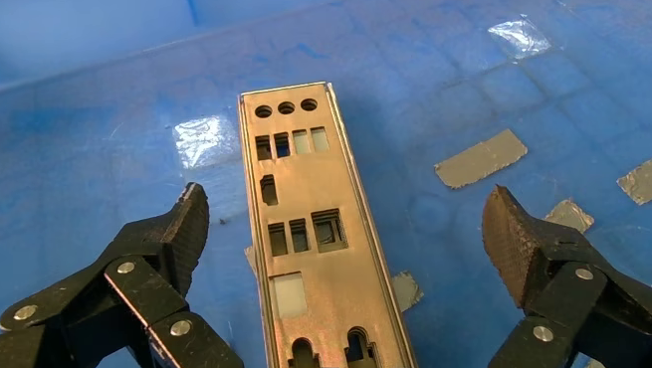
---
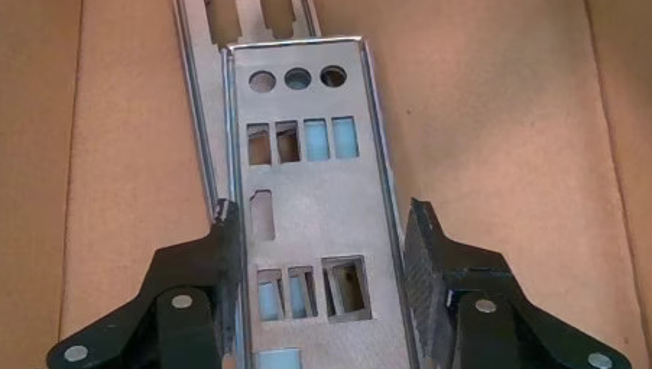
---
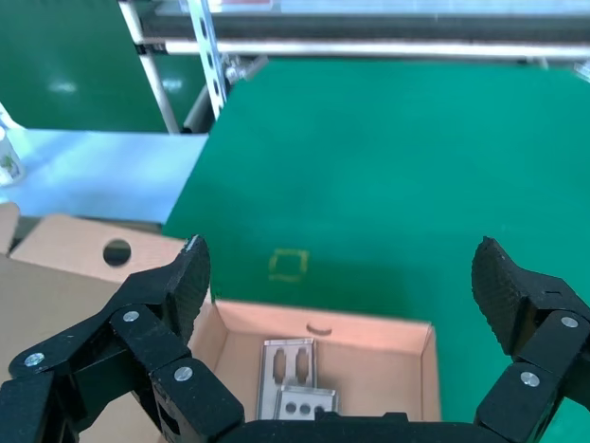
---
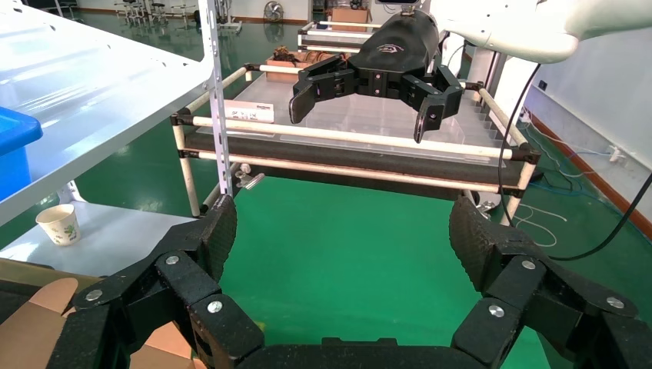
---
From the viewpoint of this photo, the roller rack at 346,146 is 1.00 m away.
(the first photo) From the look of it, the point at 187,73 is 0.25 m from the camera.
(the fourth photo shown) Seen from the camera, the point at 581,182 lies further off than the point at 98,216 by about 1.58 m.
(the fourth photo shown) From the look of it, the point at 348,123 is 1.13 m from the camera.
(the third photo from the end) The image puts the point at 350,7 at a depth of 0.22 m.
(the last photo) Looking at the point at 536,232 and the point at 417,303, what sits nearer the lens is the point at 417,303.
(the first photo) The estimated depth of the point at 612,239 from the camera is 0.18 m.
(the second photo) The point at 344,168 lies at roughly 0.18 m from the camera.
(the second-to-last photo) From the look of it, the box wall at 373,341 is 0.34 m from the camera.
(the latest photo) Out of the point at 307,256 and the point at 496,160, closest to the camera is the point at 307,256.
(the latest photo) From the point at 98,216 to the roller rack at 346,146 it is 0.68 m.
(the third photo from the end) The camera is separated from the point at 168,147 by 0.21 m.
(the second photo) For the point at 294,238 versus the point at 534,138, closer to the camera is the point at 294,238.
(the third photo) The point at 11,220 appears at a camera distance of 0.36 m.
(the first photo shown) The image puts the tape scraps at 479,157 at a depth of 0.21 m.
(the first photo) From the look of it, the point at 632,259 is 0.17 m from the camera.
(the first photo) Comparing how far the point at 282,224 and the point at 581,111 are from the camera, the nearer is the point at 282,224.
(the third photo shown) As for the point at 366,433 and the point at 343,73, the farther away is the point at 343,73.
